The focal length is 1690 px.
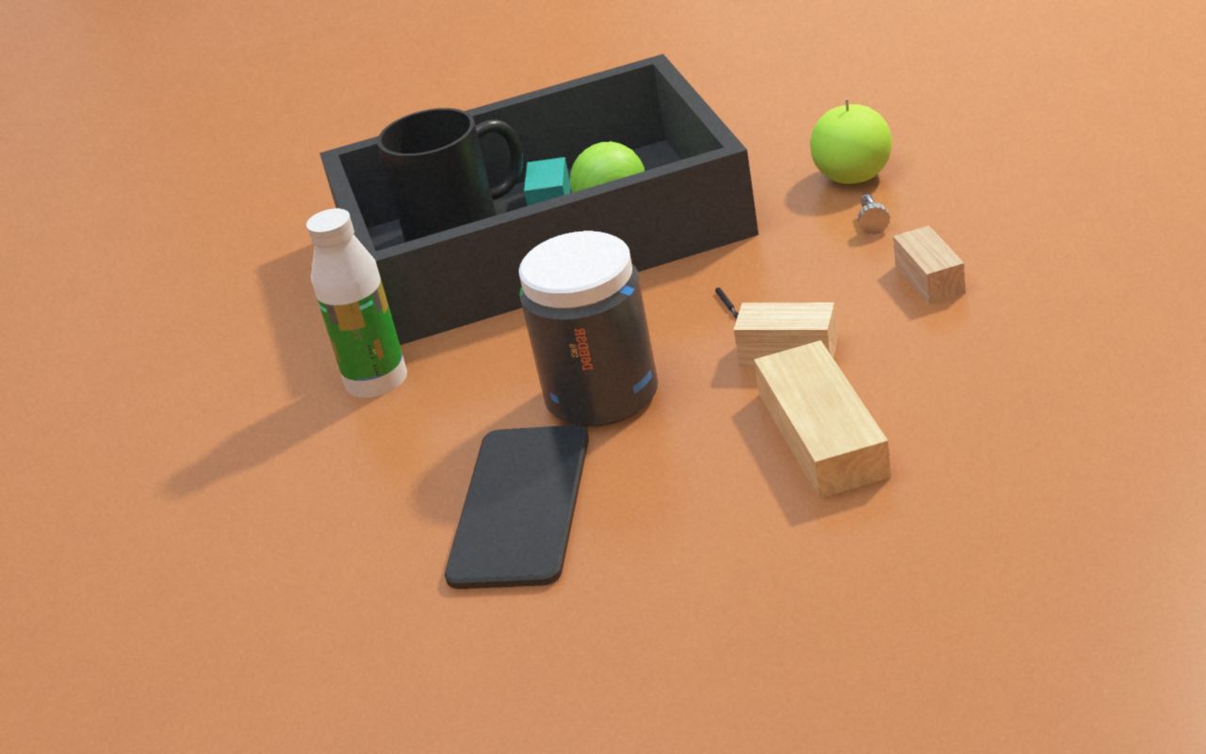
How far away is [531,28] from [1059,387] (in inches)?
31.44

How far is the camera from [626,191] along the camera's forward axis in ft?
4.12

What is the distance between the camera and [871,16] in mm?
1595

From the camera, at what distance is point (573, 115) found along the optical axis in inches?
55.89

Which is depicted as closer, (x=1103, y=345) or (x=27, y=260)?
(x=1103, y=345)

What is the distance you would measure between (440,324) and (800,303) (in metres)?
0.28

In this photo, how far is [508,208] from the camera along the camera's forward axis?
1.41 meters

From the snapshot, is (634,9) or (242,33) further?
(242,33)

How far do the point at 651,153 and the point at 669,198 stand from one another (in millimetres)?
182

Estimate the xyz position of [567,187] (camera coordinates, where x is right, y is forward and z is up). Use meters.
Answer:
(-0.029, 1.398, 0.157)

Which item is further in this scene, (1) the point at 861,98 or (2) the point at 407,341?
(1) the point at 861,98

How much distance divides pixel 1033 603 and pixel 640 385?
311 millimetres

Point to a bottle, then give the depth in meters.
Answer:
(354, 307), 1.176 meters

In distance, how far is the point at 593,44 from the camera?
5.414 feet

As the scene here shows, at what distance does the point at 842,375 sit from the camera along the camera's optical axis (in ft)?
3.59

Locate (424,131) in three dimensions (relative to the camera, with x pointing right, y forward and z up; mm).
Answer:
(-144, 1365, 198)

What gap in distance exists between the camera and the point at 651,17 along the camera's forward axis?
168.0 cm

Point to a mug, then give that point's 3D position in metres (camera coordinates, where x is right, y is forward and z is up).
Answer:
[443,172], at (-0.123, 1.306, 0.157)

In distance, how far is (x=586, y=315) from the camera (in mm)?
1087
